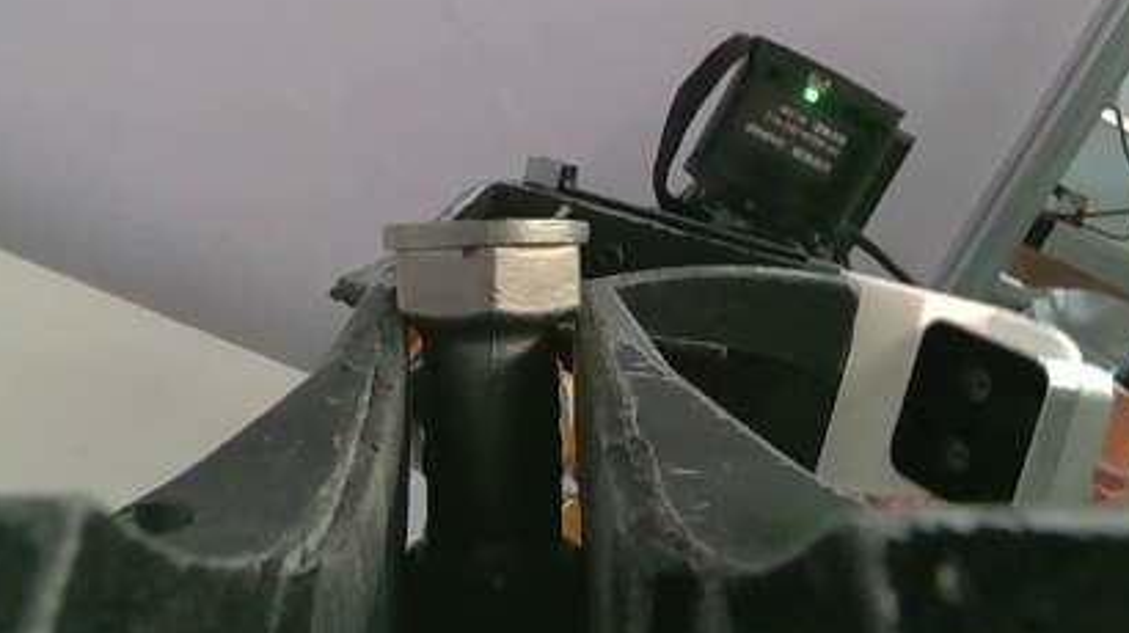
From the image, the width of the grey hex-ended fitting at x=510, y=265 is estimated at 11 millimetres.
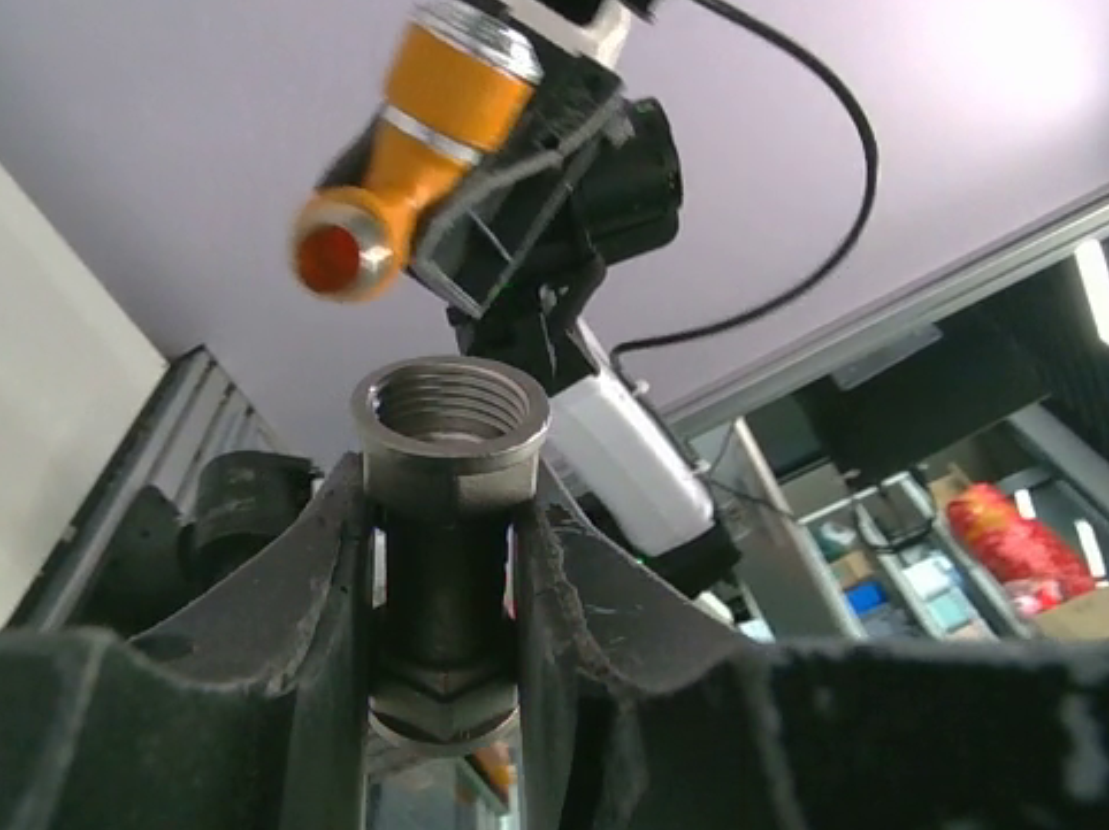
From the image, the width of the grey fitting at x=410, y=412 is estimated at 22 millimetres.
